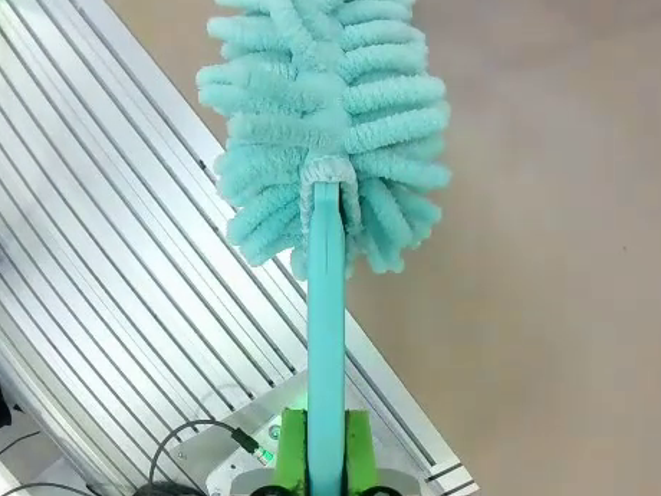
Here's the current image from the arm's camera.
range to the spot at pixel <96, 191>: 496mm
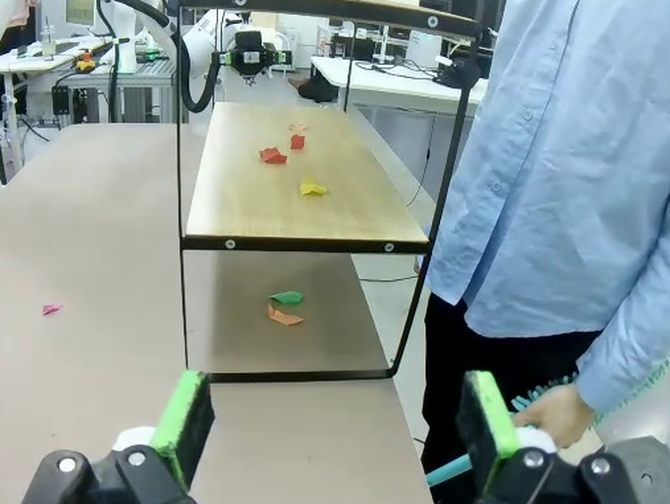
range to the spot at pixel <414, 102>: 1768mm
